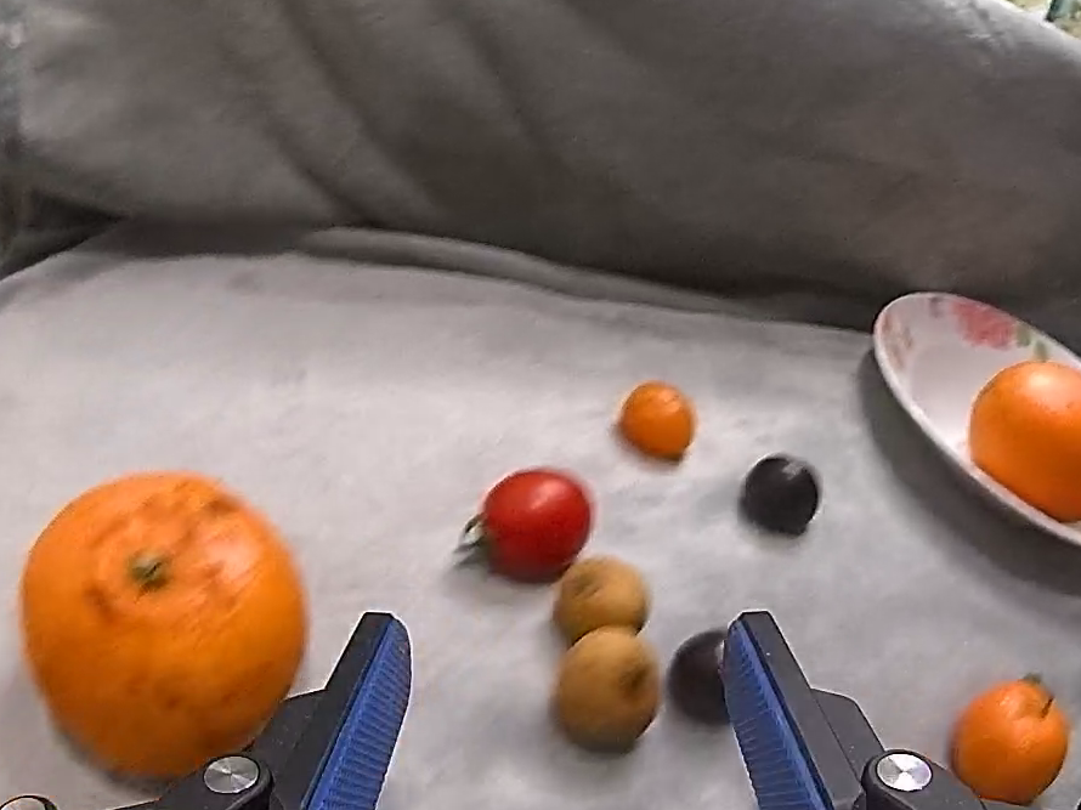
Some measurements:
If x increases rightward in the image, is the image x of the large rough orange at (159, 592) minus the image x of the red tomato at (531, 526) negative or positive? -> negative
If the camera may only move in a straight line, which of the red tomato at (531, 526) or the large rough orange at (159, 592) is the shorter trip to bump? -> the large rough orange
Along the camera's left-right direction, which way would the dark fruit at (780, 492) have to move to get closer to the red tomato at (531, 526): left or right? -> left
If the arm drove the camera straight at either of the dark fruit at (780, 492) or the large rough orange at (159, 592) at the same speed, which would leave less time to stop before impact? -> the large rough orange
